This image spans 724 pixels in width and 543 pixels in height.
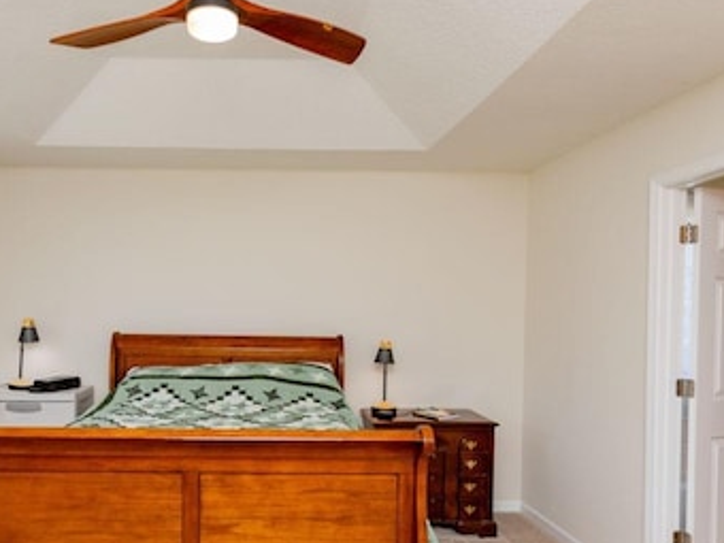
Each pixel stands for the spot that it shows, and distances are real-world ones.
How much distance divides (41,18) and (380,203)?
98.0 inches

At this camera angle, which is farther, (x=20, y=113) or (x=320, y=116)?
(x=320, y=116)

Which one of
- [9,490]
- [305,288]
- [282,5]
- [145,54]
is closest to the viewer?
[9,490]

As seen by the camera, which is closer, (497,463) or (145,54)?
(145,54)

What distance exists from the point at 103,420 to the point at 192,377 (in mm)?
781

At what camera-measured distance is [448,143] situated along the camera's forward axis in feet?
12.3

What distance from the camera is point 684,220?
3.11m

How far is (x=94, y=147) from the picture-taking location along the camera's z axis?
352 cm

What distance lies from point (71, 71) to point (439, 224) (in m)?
2.62

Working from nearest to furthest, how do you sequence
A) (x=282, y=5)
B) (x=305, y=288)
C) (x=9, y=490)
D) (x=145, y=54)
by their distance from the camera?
(x=9, y=490), (x=282, y=5), (x=145, y=54), (x=305, y=288)

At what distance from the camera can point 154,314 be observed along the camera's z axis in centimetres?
399

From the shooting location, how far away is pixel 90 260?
3.93 meters

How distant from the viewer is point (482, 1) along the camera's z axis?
8.00 ft

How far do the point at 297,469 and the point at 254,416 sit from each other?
4.57ft

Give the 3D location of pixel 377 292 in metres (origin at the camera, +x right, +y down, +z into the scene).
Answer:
(0.08, 0.17, 4.33)

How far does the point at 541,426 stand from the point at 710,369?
1.31 meters

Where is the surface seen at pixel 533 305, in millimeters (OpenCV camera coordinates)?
(1145, 261, 4398)

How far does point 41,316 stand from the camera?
383 centimetres

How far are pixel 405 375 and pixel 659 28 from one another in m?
2.60

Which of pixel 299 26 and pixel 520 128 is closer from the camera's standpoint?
pixel 299 26

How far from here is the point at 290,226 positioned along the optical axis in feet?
13.9

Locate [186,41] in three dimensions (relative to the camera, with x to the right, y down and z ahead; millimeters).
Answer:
(-986, -1259, 3248)

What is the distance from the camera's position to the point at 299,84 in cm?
363
